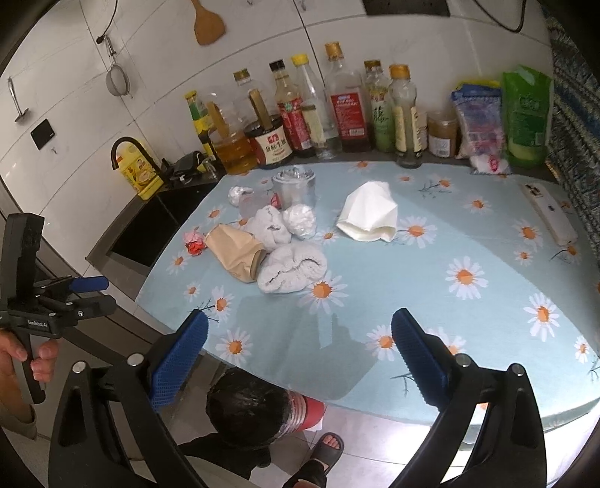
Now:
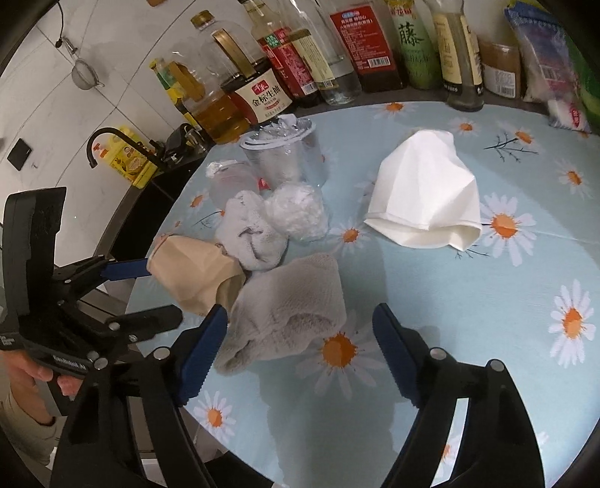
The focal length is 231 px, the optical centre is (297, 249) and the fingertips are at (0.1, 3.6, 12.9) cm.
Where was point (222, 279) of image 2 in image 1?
[256, 251]
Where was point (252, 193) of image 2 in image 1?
[273, 208]
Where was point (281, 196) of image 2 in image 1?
[295, 209]
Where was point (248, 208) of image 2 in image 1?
[273, 215]
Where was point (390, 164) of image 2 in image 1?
[352, 197]
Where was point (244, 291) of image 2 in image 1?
[274, 252]
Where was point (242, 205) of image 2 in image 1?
[268, 213]
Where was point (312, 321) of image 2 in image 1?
[312, 263]
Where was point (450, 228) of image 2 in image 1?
[381, 229]
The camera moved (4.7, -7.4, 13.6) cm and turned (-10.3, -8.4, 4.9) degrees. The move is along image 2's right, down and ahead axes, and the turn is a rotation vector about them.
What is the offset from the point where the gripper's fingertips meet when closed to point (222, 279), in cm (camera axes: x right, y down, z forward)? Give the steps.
In image 1: (256, 251)
Lens distortion: small
Corrected for the turn = (256, 251) rotated by (10.3, 8.4, -4.9) degrees = (289, 211)
Parallax in y = 211 - 279 = -68 px
Pixels from centre = 211 - 249 = -38 px
Depth = (focal length * move down - pixels from centre * move ahead) / parallax = (231 * (-7.4) - (-38) * 13.6) / (-68) = (-1709.4 - (-516.8)) / (-68) = -1192.6 / (-68) = 17.5 cm
Right of the camera ~ -5.9 cm
Down from the camera ~ 2.4 cm
From the fingertips = (right, down, depth) - fingertips = (-5.9, 2.4, 17.5) - (0.1, 3.6, 12.9) = (-6.0, -1.2, 4.6) cm
Between the fingers? no
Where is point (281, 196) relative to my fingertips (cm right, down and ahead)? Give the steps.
In image 1: (295, 209)
Lens distortion: small
Corrected for the turn = (295, 209) rotated by (10.3, 8.4, -4.9) degrees = (324, 163)
Parallax in x = 324 - 281 = 43 px
Pixels from centre = 324 - 297 = 27 px
Depth = (focal length * move right - pixels from centre * move ahead) / parallax = (231 * 4.7 - 27 * 13.6) / 43 = (1085.7 - 367.2) / 43 = 718.5 / 43 = 16.7 cm
Right of the camera = (x - centre x) * depth / focal length = (281 - 297) * 16.7 / 231 = -1.2 cm
Down from the camera = (y - centre y) * depth / focal length = (196 - 249) * 16.7 / 231 = -3.8 cm
From the fingertips = (right, down, depth) - fingertips = (-1.2, -3.8, 16.7) - (0.1, 3.6, 12.9) = (-1.3, -7.4, 3.8) cm
Between the fingers? no
